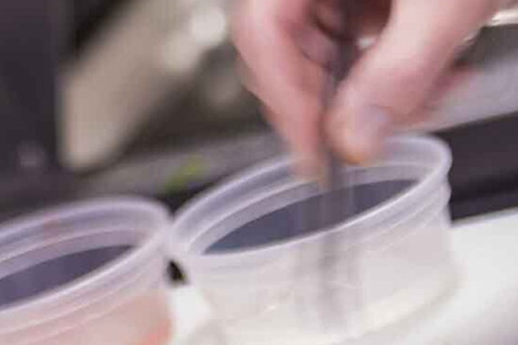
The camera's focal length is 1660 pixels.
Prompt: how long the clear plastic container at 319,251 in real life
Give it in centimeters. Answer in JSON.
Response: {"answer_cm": 10.4}

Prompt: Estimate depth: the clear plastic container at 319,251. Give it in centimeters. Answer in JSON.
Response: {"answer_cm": 63.8}

